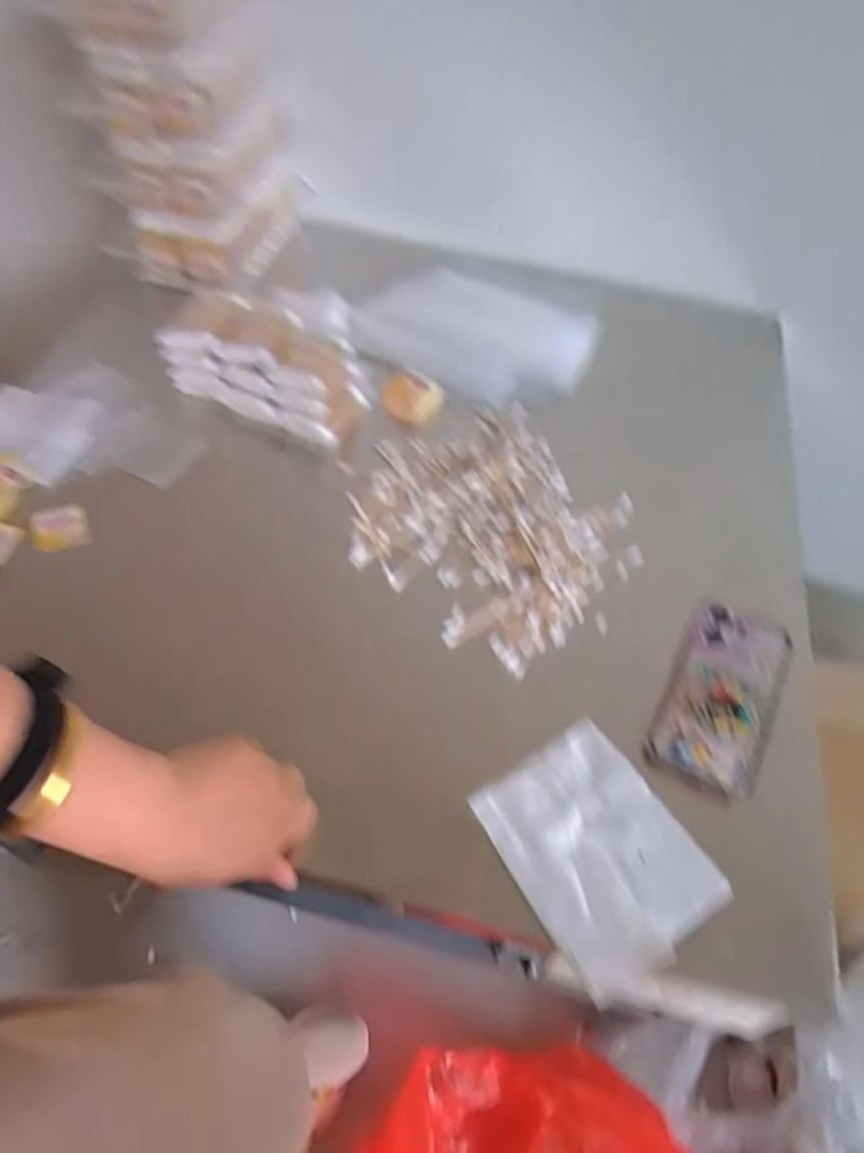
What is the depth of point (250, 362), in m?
0.67
